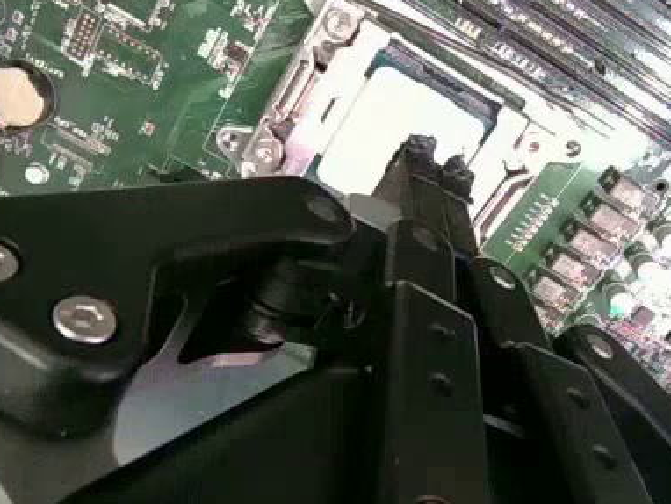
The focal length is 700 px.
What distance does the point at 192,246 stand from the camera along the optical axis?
9.1cm

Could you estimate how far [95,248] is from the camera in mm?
82

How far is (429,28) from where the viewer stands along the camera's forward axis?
16.5cm

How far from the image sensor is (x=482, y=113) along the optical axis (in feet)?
0.559

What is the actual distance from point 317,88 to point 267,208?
74mm

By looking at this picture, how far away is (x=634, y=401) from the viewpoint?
0.105 metres

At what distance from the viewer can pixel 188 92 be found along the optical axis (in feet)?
0.599

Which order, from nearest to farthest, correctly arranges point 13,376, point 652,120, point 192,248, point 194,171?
point 13,376
point 192,248
point 652,120
point 194,171

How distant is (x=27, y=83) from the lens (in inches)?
7.30

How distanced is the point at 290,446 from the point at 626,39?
13.3cm

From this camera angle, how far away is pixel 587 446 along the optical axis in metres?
0.081

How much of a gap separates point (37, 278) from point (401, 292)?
4.5cm

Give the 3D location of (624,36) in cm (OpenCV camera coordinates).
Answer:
(6.8, -5.1, 15.9)

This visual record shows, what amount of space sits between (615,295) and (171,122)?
5.12 inches

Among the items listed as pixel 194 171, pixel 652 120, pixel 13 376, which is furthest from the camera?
pixel 194 171

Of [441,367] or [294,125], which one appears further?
[294,125]

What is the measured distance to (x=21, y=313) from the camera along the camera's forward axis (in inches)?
2.74

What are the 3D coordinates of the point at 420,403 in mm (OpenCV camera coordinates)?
(9, 17, 76)

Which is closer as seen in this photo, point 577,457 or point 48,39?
point 577,457

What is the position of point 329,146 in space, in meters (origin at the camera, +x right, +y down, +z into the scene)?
(-0.001, -0.027, 0.178)

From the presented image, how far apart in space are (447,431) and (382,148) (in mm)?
111
